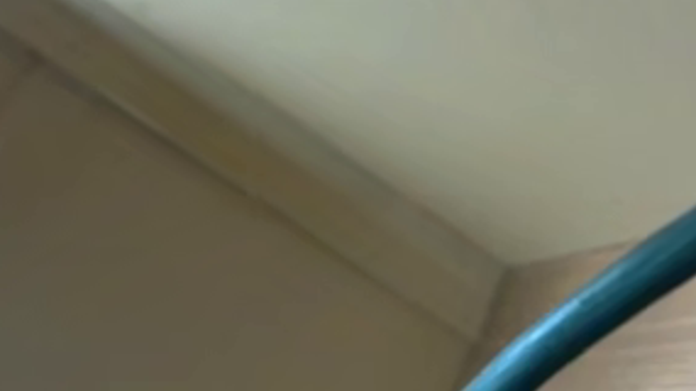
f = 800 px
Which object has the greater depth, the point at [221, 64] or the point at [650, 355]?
the point at [221, 64]
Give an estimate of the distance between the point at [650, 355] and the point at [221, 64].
approximately 545 mm
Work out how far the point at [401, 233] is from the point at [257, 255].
approximately 182 mm
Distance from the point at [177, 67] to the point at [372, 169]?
approximately 257 mm
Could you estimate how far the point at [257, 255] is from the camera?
approximately 938 mm
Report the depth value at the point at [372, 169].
approximately 962 mm
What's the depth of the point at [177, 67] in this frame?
approximately 920 mm
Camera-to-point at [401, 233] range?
approximately 993 mm
